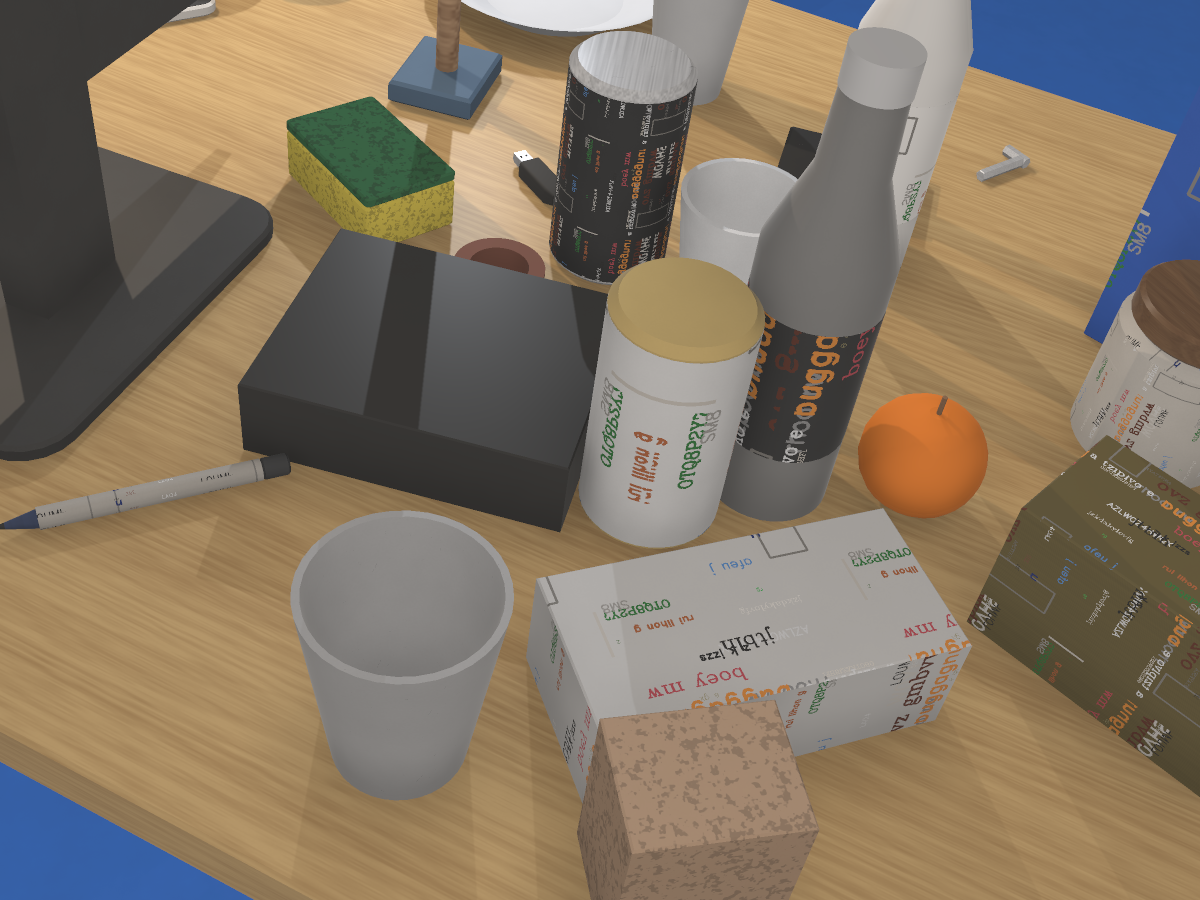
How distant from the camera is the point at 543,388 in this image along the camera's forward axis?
0.65m

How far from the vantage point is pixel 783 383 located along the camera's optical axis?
0.60 m

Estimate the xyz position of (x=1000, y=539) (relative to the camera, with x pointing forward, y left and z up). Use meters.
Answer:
(0.672, -0.192, -0.043)

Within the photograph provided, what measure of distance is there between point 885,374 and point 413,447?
0.880 ft

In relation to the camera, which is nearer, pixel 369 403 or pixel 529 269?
pixel 369 403

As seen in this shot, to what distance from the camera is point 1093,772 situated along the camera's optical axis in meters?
0.58

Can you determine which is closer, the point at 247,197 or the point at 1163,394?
the point at 1163,394

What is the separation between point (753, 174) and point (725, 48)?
0.18m

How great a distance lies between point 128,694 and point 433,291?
242mm

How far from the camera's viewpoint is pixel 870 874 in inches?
21.17

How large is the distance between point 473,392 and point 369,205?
0.534ft

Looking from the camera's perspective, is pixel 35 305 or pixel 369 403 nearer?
pixel 369 403

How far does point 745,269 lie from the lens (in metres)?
0.71

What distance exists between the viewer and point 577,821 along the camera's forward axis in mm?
539

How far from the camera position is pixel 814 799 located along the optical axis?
1.832 ft

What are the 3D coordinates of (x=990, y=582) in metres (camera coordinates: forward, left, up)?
(0.610, -0.170, -0.058)

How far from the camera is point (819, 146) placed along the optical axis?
0.55 meters
